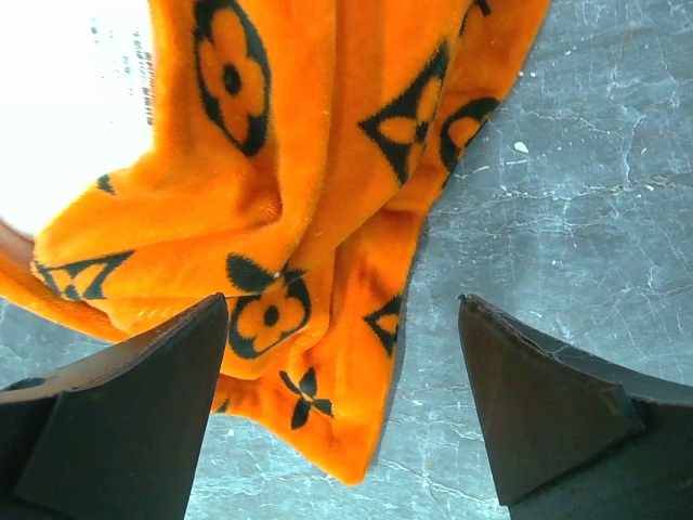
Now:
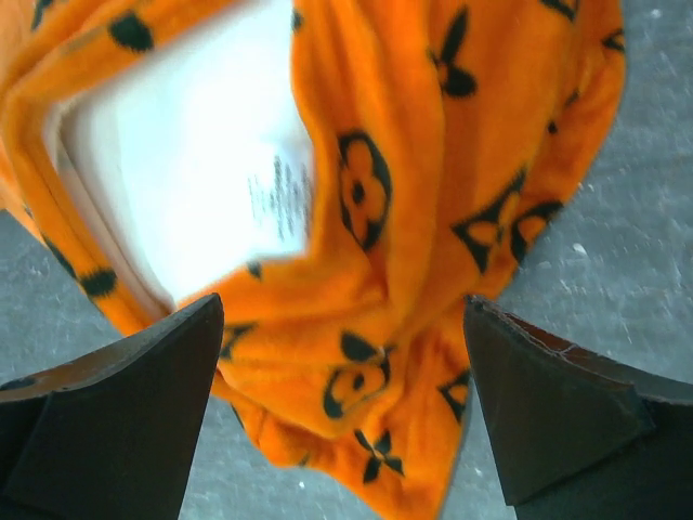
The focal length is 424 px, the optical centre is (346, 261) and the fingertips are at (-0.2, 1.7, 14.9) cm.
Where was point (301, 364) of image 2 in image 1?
[187, 297]
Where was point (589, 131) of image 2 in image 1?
[526, 9]
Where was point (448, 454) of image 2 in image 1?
[380, 390]
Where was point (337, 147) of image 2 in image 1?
[189, 13]
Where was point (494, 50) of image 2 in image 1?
out of view
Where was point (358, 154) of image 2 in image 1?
[227, 26]
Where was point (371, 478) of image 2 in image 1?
[300, 422]
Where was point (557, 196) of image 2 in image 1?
[491, 92]
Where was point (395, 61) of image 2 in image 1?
out of view
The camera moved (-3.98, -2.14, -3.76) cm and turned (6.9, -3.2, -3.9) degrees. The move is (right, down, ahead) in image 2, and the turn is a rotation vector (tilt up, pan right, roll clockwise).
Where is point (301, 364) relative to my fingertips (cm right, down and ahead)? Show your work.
In image 1: (187, 297)
Lens distortion: small
With the camera's turn undone = (187, 297) rotated by (-6.9, 3.2, 3.9) degrees = (207, 338)
Shift in x = 207 − 301 = -94 px
Pixels from centre = 207 − 346 = -139 px
Depth = (focal length × move right − pixels from centre × move ahead) ÷ shift = (424 × (-3.98) − (-139) × (-3.76)) ÷ (-94) = (-1687.52 − 522.64) ÷ (-94) = -2210.16 ÷ (-94) = 23.5 cm
Right of the camera = (x − centre x) × depth ÷ focal length = (301 − 346) × 23.5 ÷ 424 = -2.5 cm
Down from the camera = (y − centre y) × depth ÷ focal length = (364 − 261) × 23.5 ÷ 424 = 5.7 cm
Offset = (right, down, depth) − fingertips = (-2.5, 5.7, 23.5) − (-0.2, 1.7, 14.9) = (-2.3, 4.0, 8.6) cm
Between the fingers? no
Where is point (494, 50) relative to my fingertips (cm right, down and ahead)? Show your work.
In image 1: out of view, so can't triangulate
Depth ≈ 22.4 cm
Right of the camera ≈ 7.9 cm
Down from the camera ≈ -11.3 cm
Offset = (right, down, depth) − fingertips = (7.9, -11.3, 22.4) − (-0.2, 1.7, 14.9) = (8.1, -13.0, 7.5) cm
Between the fingers? no
